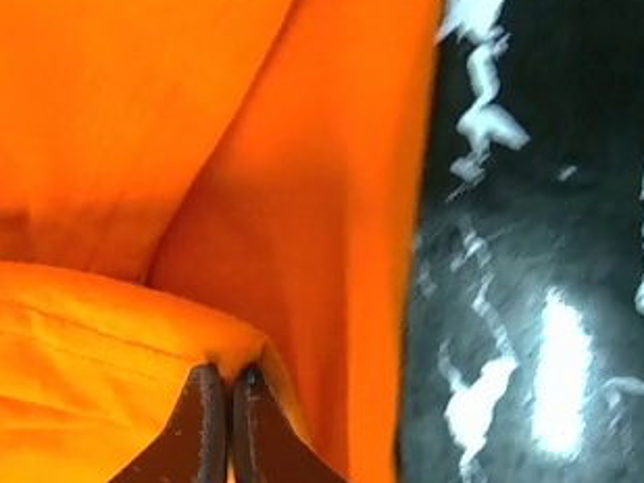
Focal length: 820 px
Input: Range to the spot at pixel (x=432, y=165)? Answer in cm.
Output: Roughly 18.7 cm from the viewpoint.
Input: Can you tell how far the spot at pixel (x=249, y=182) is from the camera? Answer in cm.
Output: About 18.7 cm from the camera.
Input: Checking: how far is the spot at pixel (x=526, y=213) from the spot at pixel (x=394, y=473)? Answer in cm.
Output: 7.7 cm
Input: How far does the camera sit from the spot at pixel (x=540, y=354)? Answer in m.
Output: The depth is 0.195 m.
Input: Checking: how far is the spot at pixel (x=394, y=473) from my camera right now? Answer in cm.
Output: About 21.4 cm.
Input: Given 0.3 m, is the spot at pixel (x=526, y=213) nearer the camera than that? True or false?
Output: True.
